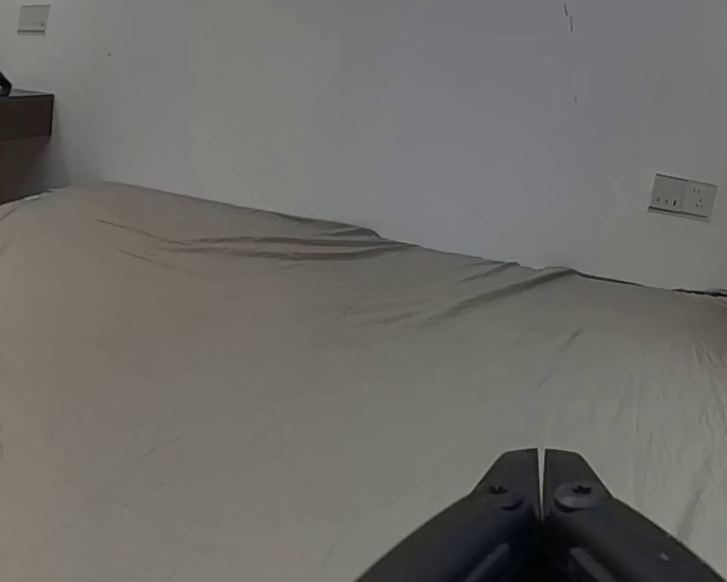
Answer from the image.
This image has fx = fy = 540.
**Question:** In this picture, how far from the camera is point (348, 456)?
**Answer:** 60.1 cm

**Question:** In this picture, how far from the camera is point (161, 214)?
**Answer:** 138.4 cm

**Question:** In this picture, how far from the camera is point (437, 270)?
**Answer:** 122.9 cm

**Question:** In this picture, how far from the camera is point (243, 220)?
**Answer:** 141.9 cm

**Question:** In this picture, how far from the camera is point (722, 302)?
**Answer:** 117.2 cm

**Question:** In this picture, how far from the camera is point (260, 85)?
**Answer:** 141.7 cm

